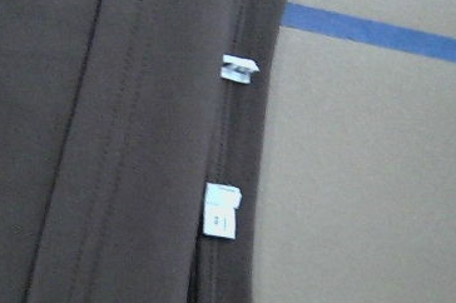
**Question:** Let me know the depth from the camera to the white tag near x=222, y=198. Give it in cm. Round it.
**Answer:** 21

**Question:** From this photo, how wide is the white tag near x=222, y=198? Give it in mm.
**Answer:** 12

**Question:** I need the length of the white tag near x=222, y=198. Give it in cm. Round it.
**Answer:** 2

